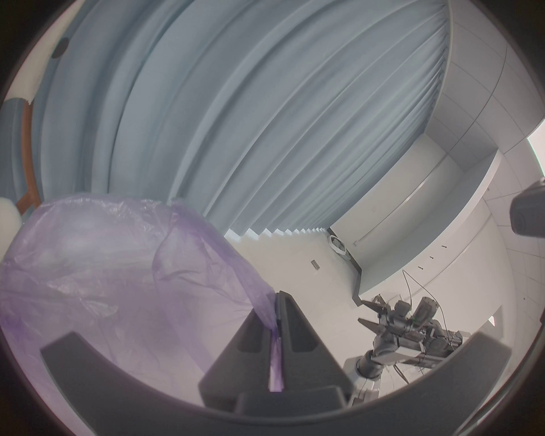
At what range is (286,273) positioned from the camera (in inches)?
43.60

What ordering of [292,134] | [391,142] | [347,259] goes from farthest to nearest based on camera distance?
1. [347,259]
2. [391,142]
3. [292,134]

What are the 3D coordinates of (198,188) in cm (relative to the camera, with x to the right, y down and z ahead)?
(-29.5, -12.1, 54.6)

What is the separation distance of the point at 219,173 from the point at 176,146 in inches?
7.51

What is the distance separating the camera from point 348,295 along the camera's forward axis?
1.509m

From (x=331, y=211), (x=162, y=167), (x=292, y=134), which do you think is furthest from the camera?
(x=331, y=211)

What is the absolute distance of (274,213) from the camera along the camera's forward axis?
104.6 cm

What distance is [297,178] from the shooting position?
90.6cm

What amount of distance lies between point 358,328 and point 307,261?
3.094 feet

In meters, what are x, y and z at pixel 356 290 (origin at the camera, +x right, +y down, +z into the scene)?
(1.122, 0.962, 1.680)

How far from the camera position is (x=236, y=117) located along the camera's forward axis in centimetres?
41.8

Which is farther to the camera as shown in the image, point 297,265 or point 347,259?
point 347,259

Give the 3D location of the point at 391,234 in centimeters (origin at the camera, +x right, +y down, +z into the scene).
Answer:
(212.3, 28.6, 216.1)

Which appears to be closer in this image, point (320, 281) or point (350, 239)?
point (320, 281)

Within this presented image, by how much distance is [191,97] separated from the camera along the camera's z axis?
0.289m

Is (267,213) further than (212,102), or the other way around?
(267,213)

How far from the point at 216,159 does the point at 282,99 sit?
0.306 meters

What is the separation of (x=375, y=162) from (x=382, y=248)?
1.672 metres

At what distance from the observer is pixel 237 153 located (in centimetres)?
48.7

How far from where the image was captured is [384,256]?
2025 millimetres

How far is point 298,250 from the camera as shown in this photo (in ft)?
4.855

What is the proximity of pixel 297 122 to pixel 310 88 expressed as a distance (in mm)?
157

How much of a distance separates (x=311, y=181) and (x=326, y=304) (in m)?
1.046
